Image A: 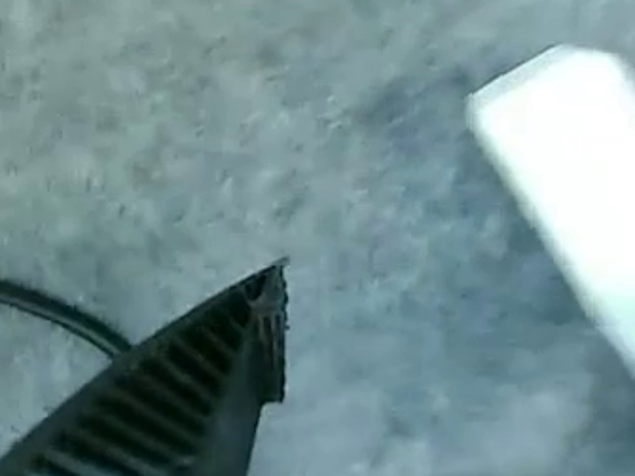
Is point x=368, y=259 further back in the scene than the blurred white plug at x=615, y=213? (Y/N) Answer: Y.
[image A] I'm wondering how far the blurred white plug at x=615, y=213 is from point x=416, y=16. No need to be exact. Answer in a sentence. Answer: In the real scene, point x=416, y=16 and the blurred white plug at x=615, y=213 are separated by 2 inches, point to point.
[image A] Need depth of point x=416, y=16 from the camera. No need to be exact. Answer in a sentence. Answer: The estimated depth of point x=416, y=16 from the camera is 6 inches.
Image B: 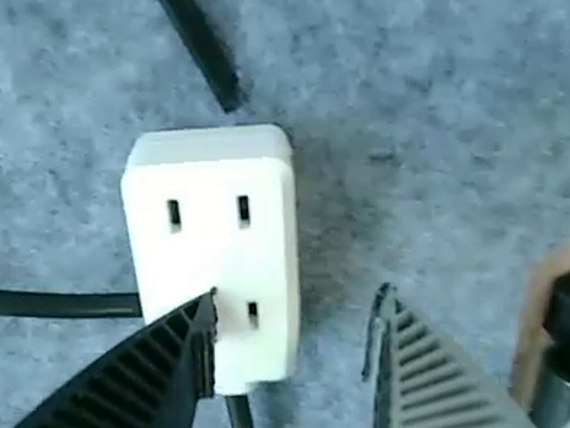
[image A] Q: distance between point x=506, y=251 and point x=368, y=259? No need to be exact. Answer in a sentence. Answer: Taking depth into account, point x=506, y=251 and point x=368, y=259 are 1 inch apart.
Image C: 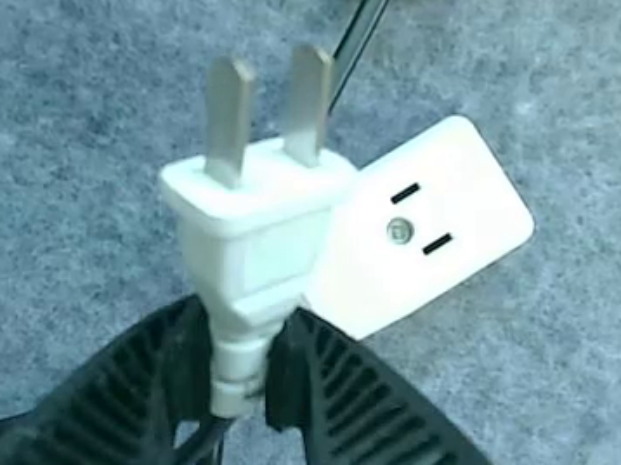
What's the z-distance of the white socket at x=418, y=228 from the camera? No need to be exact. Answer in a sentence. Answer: The estimated depth of the white socket at x=418, y=228 from the camera is 6 inches.
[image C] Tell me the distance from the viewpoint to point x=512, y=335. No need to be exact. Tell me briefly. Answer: The camera is separated from point x=512, y=335 by 7 inches.
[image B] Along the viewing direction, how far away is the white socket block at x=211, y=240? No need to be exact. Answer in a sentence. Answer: The white socket block at x=211, y=240 appears at a camera distance of 5 inches.
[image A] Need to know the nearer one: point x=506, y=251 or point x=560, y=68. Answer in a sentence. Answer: Comparing point x=506, y=251 and point x=560, y=68, the smaller distance from the camera belongs to point x=560, y=68.
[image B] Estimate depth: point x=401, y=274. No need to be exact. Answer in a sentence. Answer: Relative to the camera, point x=401, y=274 sits at a depth of 5 inches.
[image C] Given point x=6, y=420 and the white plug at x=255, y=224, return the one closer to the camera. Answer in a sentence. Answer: Between point x=6, y=420 and the white plug at x=255, y=224, the one more in the foreground is the white plug at x=255, y=224.
